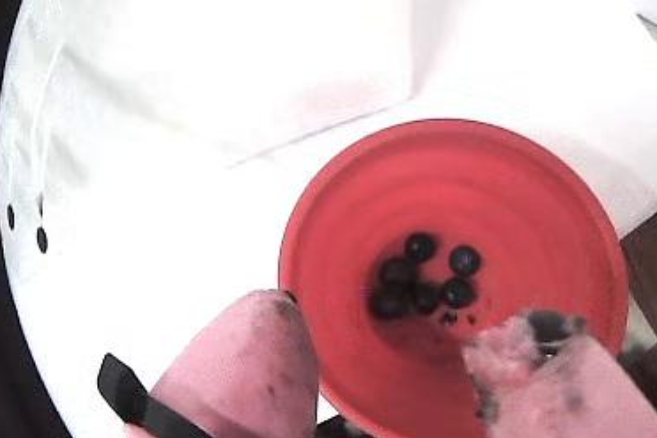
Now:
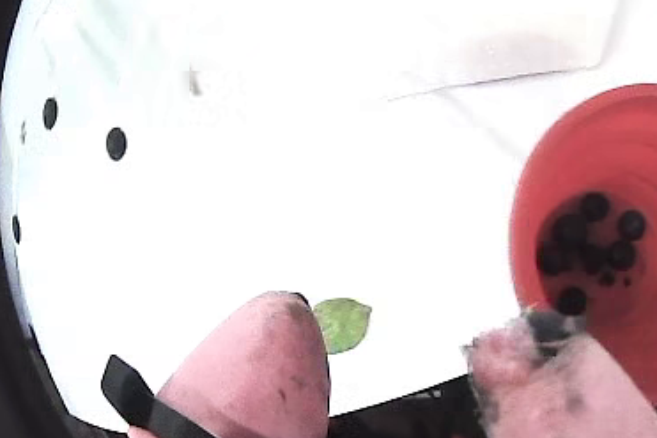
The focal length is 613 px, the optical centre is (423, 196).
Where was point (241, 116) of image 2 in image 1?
out of view
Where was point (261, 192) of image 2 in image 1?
out of view
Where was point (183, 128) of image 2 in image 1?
out of view
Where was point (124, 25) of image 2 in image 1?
out of view
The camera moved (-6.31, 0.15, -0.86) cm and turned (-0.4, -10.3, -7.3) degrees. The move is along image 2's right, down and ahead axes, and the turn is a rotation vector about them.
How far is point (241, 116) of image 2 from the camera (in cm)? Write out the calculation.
Match in image 1: out of view, so can't triangulate
Depth ~ 12.9 cm
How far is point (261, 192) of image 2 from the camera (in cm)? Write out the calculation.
Match in image 1: out of view, so can't triangulate
Depth ~ 12.7 cm
